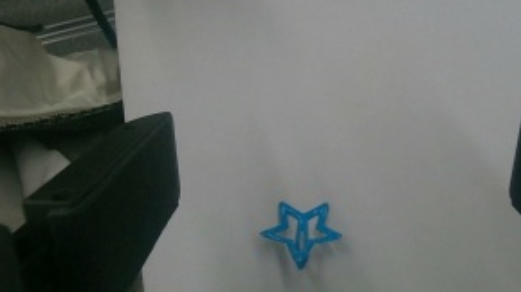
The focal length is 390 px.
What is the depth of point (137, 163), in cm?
7.7
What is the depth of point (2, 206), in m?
0.188
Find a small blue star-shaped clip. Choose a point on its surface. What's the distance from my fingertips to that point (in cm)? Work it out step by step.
Where the fingertips would meet: at (333, 134), depth ≈ 11.2 cm
Small blue star-shaped clip: at (301, 244), depth ≈ 15.7 cm
Ahead = object depth − fingertip depth = 15.7 − 11.2 = 4.5 cm
Right of the fingertips ≈ -0.9 cm
Down from the fingertips ≈ 4.7 cm
Total distance = √(ahead² + right² + down²) = √(4.5² + (-0.9)² + 4.7²) = 6.6 cm
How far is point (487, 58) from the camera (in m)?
0.212
